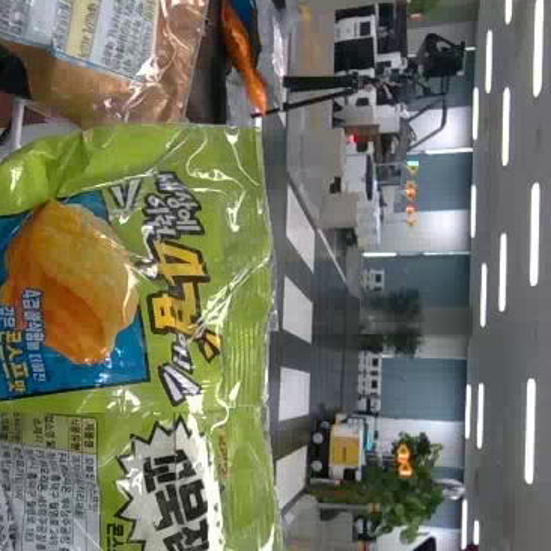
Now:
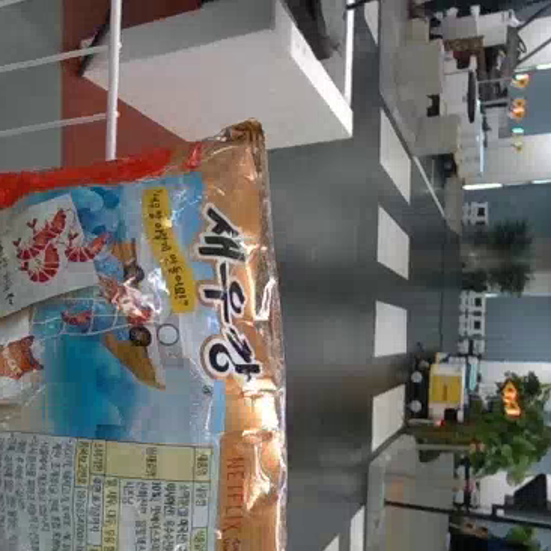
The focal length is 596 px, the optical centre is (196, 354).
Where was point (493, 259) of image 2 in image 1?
[388, 322]
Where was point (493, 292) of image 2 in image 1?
[388, 353]
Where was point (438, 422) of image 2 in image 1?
[338, 481]
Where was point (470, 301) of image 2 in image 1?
[368, 361]
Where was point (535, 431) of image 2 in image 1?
[425, 489]
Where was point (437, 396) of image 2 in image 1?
[337, 457]
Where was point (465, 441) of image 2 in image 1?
[363, 501]
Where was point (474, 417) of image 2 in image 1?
[371, 477]
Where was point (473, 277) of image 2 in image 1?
[371, 339]
